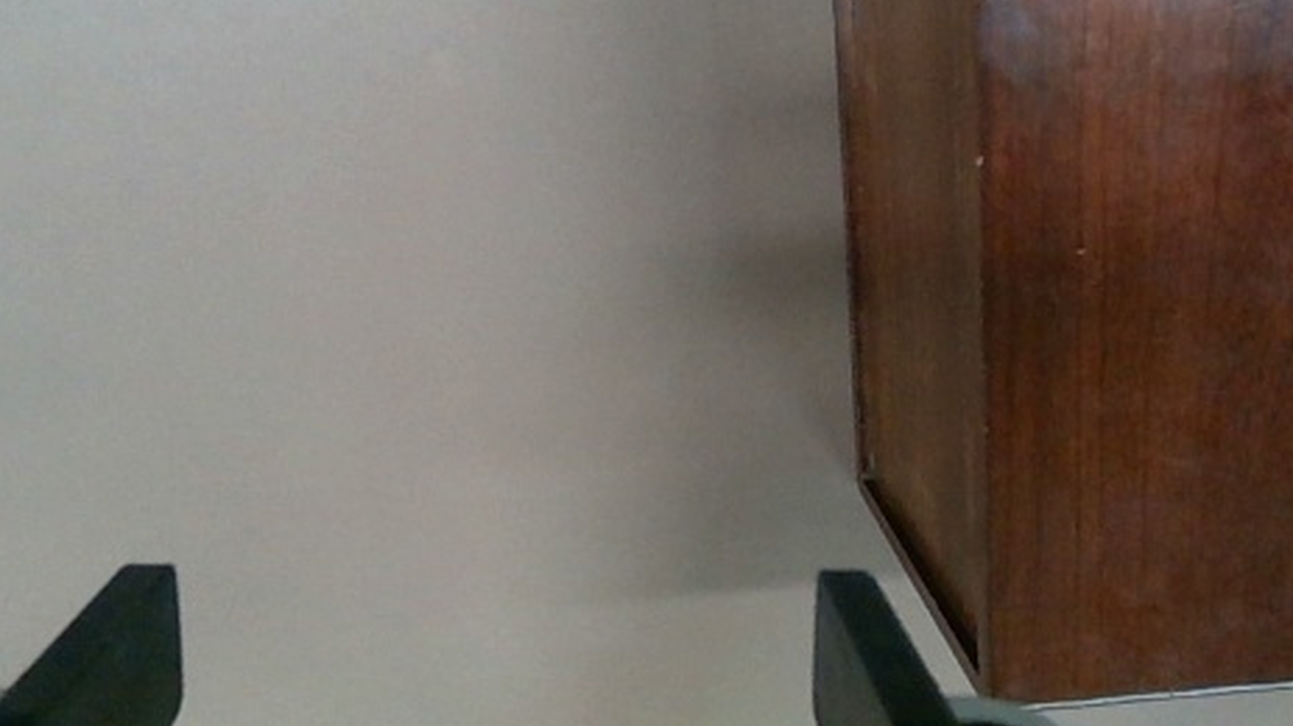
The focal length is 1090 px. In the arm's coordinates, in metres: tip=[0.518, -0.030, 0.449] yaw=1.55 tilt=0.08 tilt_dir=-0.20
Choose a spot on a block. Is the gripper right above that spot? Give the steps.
Block: pixel (1143, 51)
Going straight down, the gripper lands at: (558, 191)
Gap right in the picture ~ 0.215 m
Gap up in the picture ~ 0.079 m
Picture right, in the arm's axes = (cos(yaw), sin(yaw)) = (cos(1.55), sin(1.55)) = (0.021, 1.000)
Picture up, in the arm's axes = (-sin(yaw), cos(yaw)) = (-1.000, 0.021)
Move = gap right * picture right + gap up * picture up = 0.215 * (0.021, 1.000) + 0.079 * (-1.000, 0.021) = (-0.074, 0.217) m
Target = tip + move = (0.518, -0.030) + (-0.074, 0.217) = (0.444, 0.187) m
Length of the move = sqrt((-0.074)**2 + 0.217**2) = 0.229 m
Lined up (within 0.02 m)? 0.229 >= 0.02, so no
